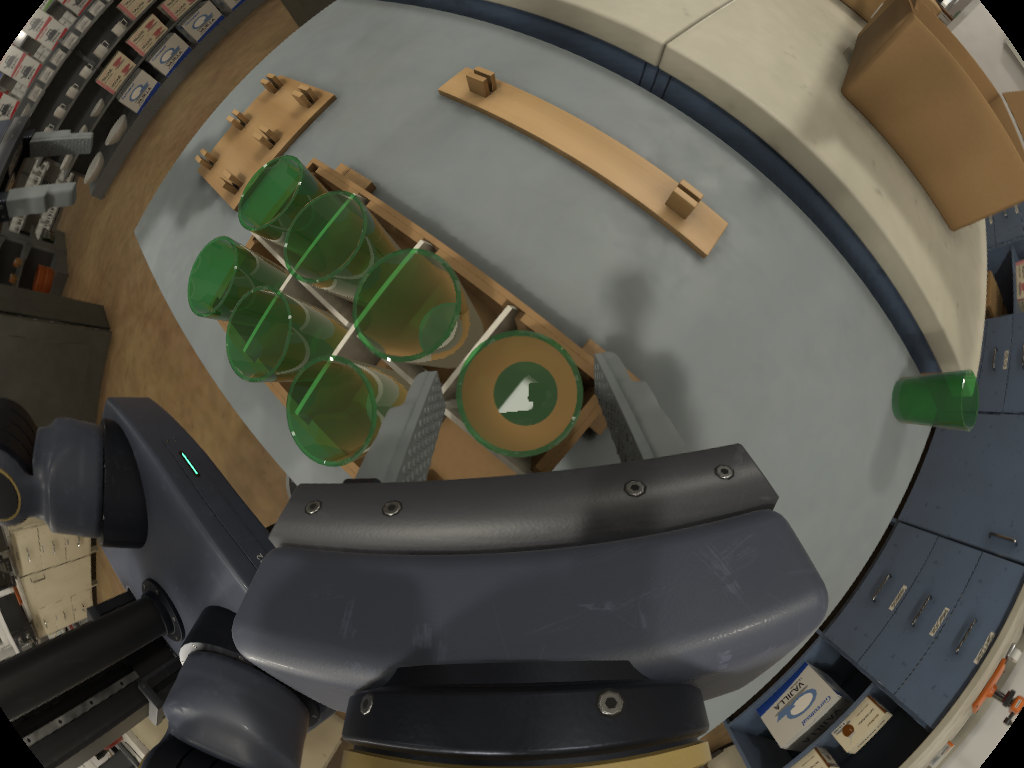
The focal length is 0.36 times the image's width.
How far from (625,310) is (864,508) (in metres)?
0.321

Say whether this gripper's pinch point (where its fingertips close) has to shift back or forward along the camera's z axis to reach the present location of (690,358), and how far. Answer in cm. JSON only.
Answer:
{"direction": "forward", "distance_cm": 7.9}

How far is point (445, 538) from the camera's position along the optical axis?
0.063m

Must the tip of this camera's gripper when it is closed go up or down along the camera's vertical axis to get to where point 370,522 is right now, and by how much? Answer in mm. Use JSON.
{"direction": "down", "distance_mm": 30}

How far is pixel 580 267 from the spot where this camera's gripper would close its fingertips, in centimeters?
12.8

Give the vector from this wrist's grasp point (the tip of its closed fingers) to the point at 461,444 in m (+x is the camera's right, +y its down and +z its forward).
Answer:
(-0.037, 0.043, 0.085)

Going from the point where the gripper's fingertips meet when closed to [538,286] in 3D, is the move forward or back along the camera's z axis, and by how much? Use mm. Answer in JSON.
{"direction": "forward", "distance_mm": 88}

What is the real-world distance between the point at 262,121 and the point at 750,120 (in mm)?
507

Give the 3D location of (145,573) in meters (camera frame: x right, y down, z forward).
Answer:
(-0.460, 0.238, 0.244)

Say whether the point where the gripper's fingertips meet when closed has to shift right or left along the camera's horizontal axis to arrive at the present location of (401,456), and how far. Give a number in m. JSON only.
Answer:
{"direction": "left", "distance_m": 0.037}

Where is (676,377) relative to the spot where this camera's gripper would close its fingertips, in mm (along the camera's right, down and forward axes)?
(116, -3, 80)

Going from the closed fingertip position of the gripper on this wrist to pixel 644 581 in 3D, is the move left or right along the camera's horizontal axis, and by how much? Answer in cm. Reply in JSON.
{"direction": "right", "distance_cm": 1.8}

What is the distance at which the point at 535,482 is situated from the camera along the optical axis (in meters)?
0.074

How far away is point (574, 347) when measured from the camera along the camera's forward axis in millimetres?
196

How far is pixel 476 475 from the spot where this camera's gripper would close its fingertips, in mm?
110

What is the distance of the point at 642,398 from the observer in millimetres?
119

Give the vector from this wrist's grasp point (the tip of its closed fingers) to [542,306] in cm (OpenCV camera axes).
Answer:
(1.9, -5.3, 8.8)

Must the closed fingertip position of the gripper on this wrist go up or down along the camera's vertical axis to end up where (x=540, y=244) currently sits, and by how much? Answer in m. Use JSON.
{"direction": "up", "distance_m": 0.101}

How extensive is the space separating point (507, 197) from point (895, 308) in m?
0.421

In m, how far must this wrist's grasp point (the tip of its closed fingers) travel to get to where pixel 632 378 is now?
0.105
